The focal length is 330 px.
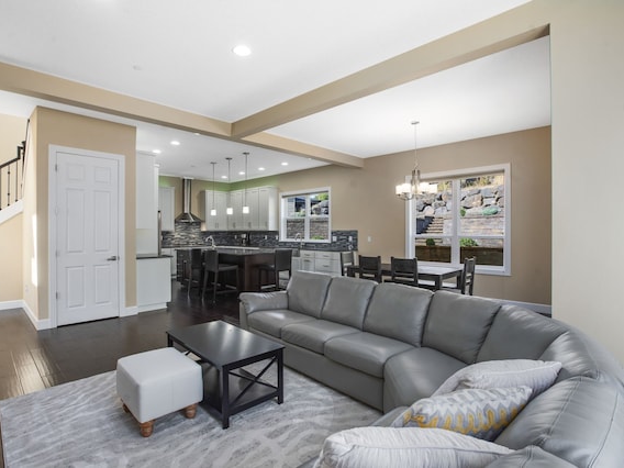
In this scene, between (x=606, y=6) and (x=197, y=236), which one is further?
(x=197, y=236)

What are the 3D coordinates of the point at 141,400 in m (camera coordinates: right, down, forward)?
(-1.04, 1.01, 1.99)

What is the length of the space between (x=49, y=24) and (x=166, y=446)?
3.21 m

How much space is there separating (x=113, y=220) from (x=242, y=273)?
2667 mm

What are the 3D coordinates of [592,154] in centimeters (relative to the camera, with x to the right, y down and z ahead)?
(172, -49, 213)

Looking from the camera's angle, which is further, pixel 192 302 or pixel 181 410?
pixel 192 302

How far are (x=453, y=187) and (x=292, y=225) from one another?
4245mm

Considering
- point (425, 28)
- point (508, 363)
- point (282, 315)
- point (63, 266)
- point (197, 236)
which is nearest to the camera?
point (508, 363)

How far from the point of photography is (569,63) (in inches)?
86.9

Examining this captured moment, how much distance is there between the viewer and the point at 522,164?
543 centimetres

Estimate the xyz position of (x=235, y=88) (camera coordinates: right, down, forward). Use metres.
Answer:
(-0.87, -1.64, 3.72)

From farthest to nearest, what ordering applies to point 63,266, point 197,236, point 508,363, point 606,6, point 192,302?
1. point 197,236
2. point 192,302
3. point 63,266
4. point 606,6
5. point 508,363

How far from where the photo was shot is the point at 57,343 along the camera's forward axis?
12.1 feet

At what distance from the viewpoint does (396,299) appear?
2.88 meters

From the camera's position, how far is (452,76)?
11.5ft

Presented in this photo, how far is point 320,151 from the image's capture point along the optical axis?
6419mm

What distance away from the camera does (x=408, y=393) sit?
196 cm

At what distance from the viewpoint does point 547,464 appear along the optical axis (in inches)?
27.1

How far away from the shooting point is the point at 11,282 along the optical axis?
5.10 meters

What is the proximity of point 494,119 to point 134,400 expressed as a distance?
5378 mm

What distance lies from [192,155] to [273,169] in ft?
7.17

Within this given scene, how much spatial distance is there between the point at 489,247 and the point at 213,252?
194 inches

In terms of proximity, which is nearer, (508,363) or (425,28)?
(508,363)
